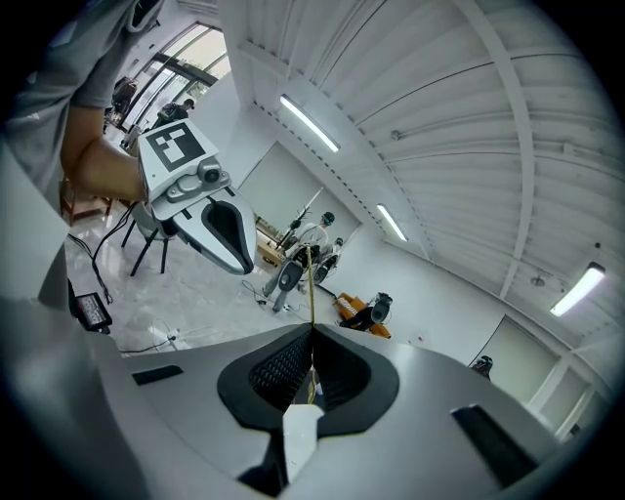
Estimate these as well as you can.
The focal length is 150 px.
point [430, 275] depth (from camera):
290 cm.
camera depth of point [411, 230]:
289 cm.
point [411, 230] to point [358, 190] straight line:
153 cm.
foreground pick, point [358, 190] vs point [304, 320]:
Point [304, 320].
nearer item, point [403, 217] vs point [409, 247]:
Point [403, 217].
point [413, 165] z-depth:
150 cm.
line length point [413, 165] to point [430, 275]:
263 cm.
